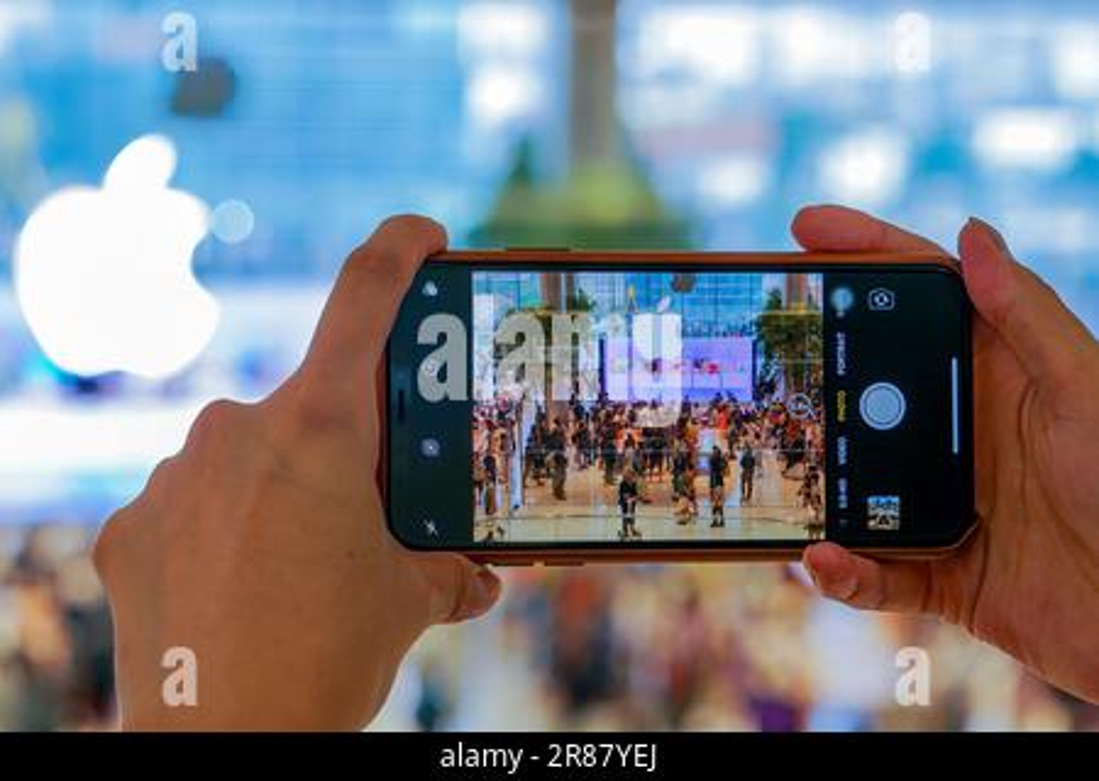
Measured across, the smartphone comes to 7.5 cm.
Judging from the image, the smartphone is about 14.4 cm long.
